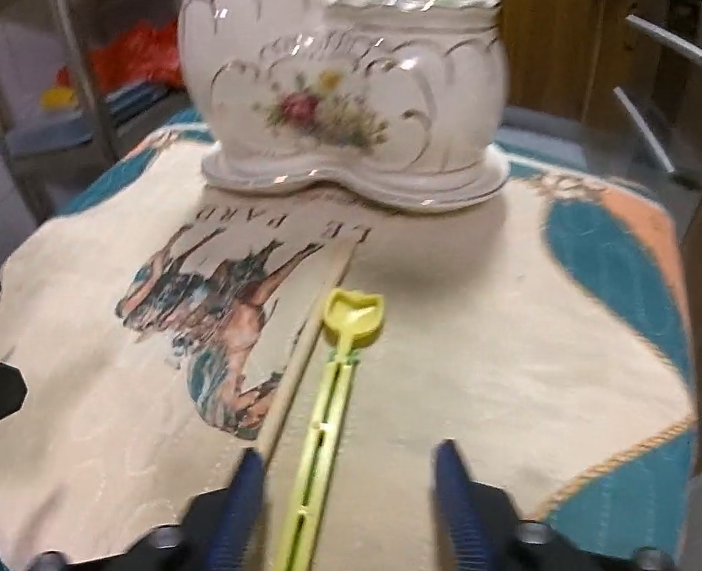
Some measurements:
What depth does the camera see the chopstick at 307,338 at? It's roughly 0.170 meters from the lens.
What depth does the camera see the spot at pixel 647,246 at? It's roughly 0.202 meters from the lens.
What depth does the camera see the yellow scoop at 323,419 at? It's roughly 0.138 meters from the lens.
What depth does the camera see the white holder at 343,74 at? It's roughly 0.172 meters from the lens.
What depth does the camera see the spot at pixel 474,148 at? It's roughly 0.190 meters from the lens.
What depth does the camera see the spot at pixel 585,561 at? It's roughly 0.061 meters from the lens.
